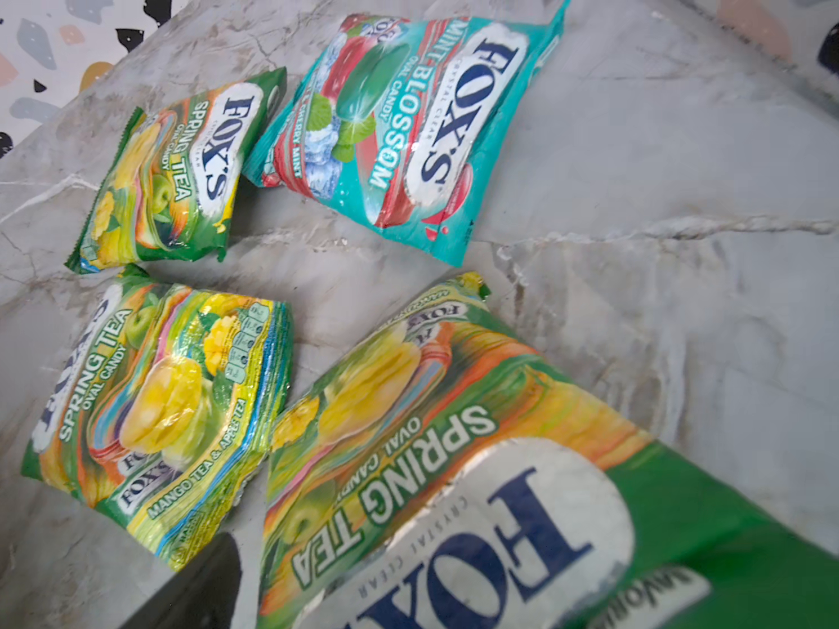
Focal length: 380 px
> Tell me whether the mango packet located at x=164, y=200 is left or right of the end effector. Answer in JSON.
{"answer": "left"}
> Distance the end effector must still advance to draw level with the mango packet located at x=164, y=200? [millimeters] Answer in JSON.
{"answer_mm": 187}
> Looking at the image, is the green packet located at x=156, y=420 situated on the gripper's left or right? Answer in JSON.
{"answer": "left"}
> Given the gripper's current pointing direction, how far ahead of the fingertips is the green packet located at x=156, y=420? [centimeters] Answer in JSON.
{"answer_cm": 9.7}
